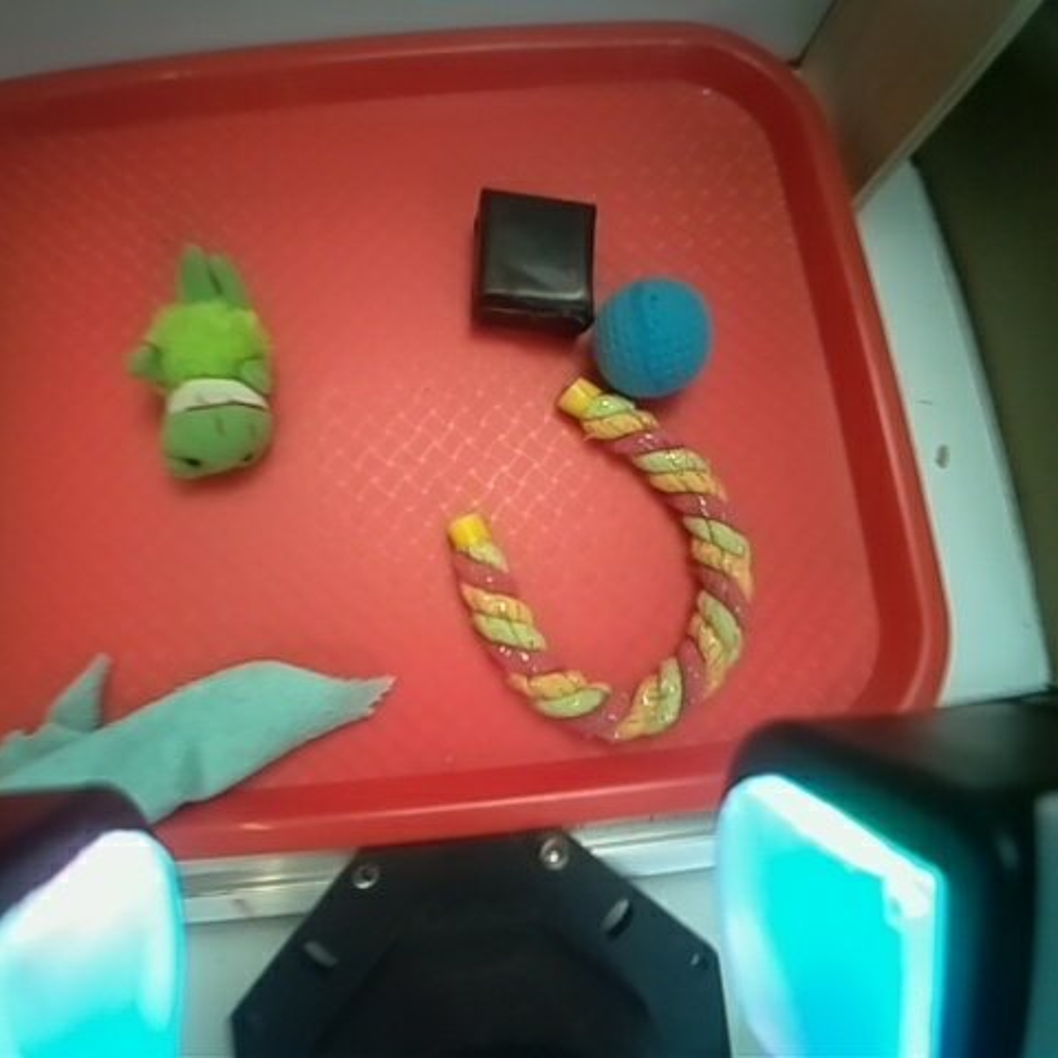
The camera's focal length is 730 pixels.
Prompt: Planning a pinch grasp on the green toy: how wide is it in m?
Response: approx. 0.043 metres

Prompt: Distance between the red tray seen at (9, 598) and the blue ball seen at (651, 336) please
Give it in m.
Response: approx. 0.241 metres

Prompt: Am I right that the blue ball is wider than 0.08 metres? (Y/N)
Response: N

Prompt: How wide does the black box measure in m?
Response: approx. 0.043 metres

